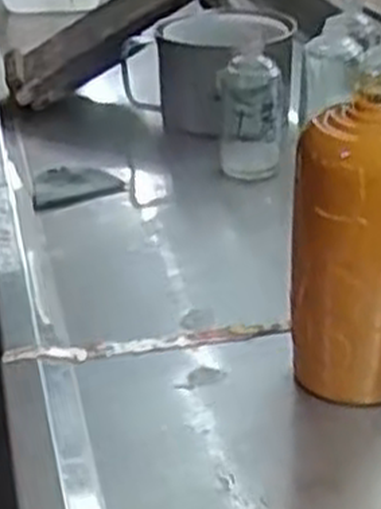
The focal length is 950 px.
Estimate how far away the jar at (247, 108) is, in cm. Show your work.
Edges: (249, 51), (252, 181)
True size ≈ 11.7 cm
Size in pixels = √((252 - 249)² + (181 - 51)²) = 130 px
Depth = focal length × true size / size in pixels = 950 × 11.7 / 130 = 85.5 cm
